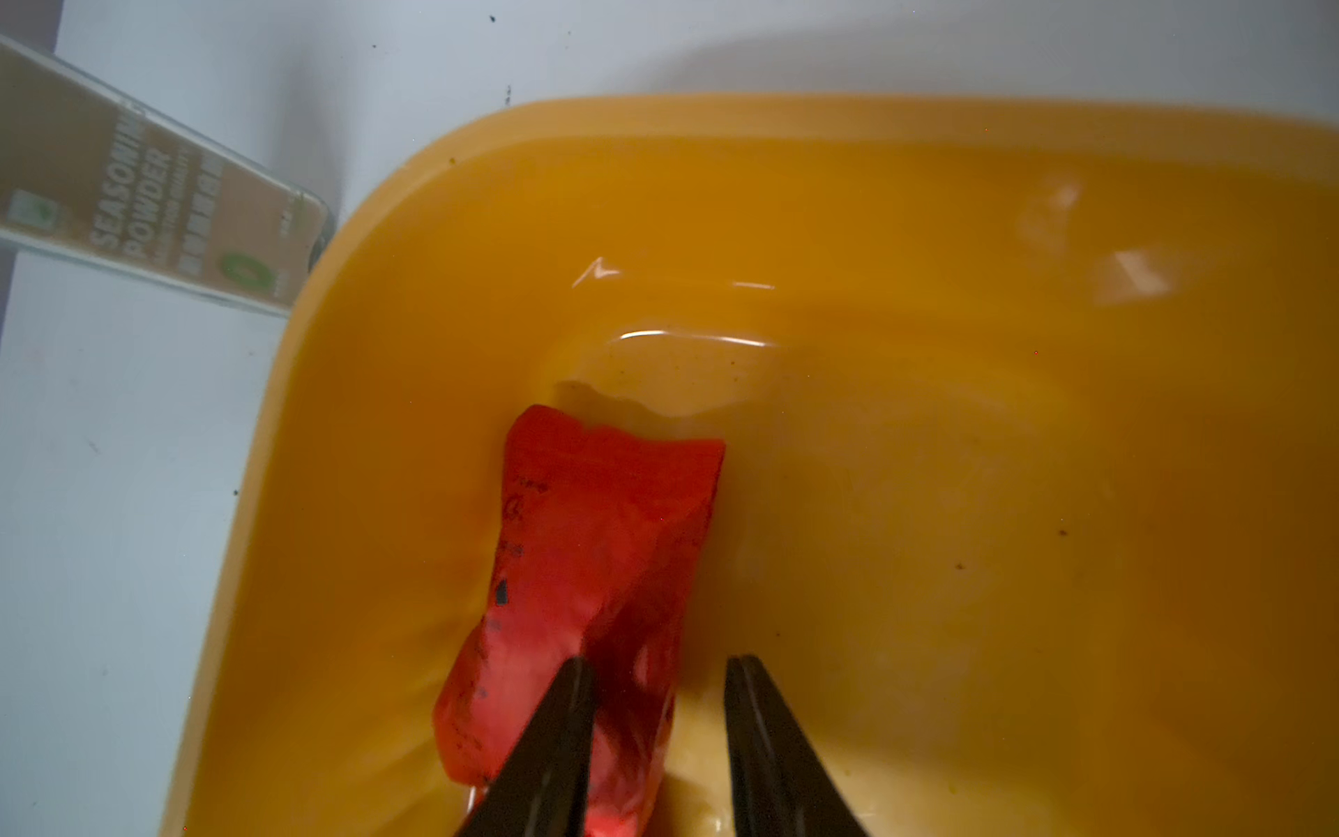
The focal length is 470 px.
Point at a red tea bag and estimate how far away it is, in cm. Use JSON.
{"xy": [607, 498], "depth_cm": 9.8}
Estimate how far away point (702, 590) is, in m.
0.116
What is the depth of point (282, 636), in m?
0.093
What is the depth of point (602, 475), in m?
0.102
